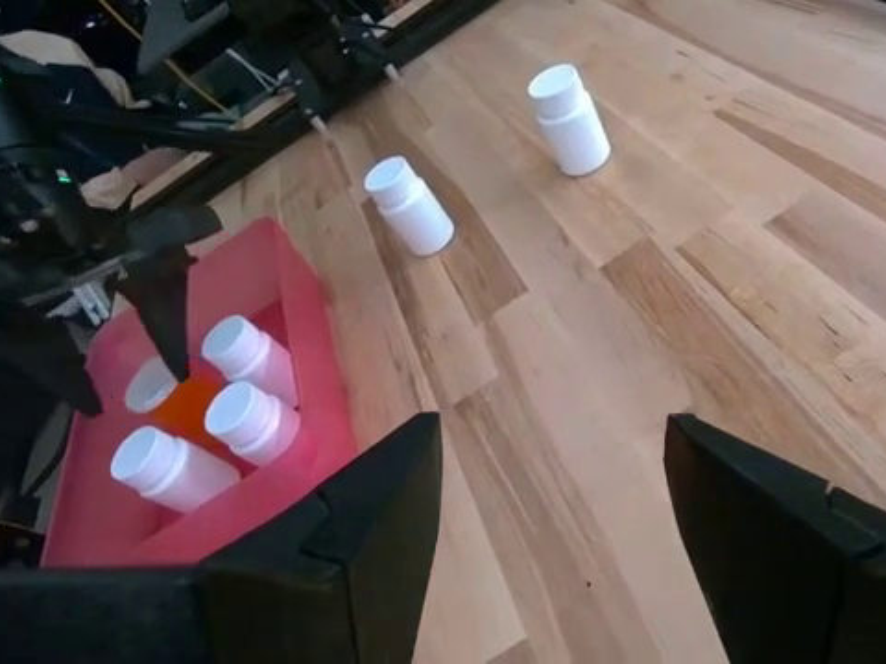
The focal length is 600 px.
If this photo were printed on clear film and viewed from the front, would the white bottle located at column 159, row 463 be on the left or right of the white-capped bottle located at column 394, row 185? left
Which way would a fan aimed from the white bottle located at column 159, row 463 at the white-capped bottle located at column 394, row 185 push the air, right or left as seen by the camera? right
